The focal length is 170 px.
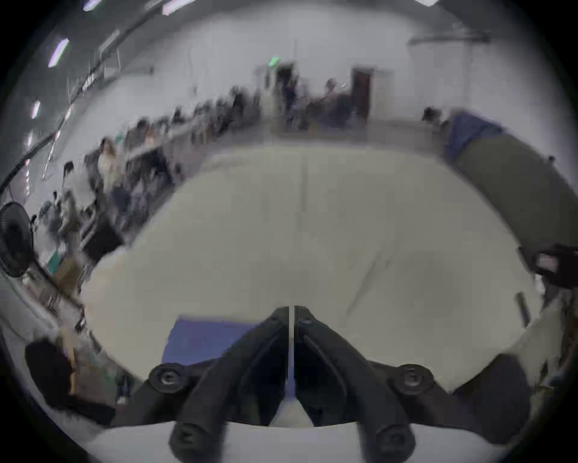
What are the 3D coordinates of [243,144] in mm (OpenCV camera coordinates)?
(-977, -1887, 3315)

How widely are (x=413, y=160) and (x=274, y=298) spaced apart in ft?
4.245

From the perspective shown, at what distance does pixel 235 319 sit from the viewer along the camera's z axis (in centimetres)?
35.7

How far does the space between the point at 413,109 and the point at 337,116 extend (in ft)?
14.659

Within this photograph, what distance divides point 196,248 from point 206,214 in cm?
18.5

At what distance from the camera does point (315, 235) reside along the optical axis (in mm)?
523

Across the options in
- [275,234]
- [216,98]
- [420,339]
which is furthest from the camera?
[216,98]

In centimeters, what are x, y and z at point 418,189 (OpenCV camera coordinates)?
(63.5, -20.8, 67.4)

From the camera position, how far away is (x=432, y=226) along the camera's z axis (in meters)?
0.500

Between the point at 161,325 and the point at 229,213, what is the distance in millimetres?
460

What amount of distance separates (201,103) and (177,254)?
7820 mm

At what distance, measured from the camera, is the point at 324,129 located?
383.6cm

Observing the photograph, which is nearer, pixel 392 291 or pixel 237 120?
pixel 392 291

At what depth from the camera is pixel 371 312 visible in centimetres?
34.0

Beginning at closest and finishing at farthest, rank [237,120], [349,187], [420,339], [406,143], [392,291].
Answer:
1. [420,339]
2. [392,291]
3. [349,187]
4. [406,143]
5. [237,120]

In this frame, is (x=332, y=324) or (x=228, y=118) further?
(x=228, y=118)

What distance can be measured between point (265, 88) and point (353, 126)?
12.103 ft

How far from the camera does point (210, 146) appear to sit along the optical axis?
376.5cm

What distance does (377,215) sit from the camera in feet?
1.853

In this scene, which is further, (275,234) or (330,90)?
(330,90)

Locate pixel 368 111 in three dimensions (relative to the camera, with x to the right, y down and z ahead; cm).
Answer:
(315.0, -477.7, 522.7)

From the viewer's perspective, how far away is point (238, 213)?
632mm

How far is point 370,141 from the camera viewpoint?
301.5 cm
